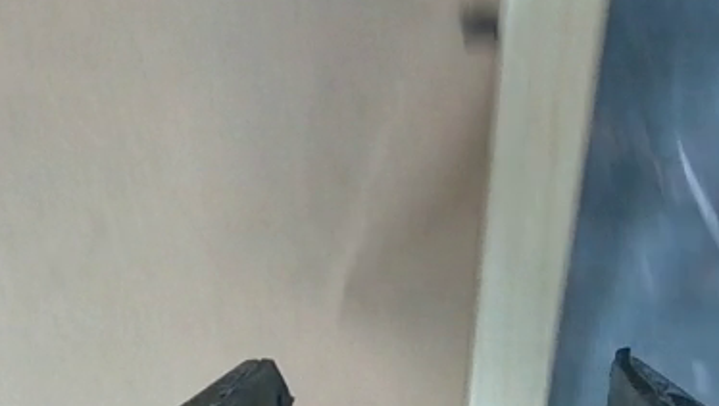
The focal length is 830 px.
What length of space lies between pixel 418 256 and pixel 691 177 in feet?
0.178

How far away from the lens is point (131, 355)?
19.5 centimetres

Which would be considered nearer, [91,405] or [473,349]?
[473,349]

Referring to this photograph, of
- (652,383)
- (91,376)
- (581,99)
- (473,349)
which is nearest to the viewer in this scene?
(652,383)

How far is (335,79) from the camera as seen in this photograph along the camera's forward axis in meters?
0.155

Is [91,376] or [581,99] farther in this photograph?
[91,376]

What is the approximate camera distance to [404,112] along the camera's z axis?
0.505 feet

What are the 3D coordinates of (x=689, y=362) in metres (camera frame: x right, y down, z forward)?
(0.068, 0.033, 0.162)

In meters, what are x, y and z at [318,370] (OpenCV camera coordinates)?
(-0.009, 0.037, 0.183)

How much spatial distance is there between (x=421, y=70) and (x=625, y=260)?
54 mm

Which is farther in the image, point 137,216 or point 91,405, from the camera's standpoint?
point 91,405

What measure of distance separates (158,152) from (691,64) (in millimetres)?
102

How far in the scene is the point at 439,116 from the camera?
0.152 metres

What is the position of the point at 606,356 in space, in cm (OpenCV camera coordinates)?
(5.2, 3.2, 16.7)

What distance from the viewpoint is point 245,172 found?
0.167 m

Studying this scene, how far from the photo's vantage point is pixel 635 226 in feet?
0.505

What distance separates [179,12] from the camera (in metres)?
0.158

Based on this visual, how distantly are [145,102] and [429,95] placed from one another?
0.056 metres

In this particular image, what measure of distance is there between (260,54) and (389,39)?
2.4 cm

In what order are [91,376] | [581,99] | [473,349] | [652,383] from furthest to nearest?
[91,376]
[473,349]
[581,99]
[652,383]

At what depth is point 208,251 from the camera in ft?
0.582

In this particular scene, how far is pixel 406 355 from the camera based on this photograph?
0.176 metres

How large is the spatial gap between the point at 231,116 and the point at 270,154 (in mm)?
10
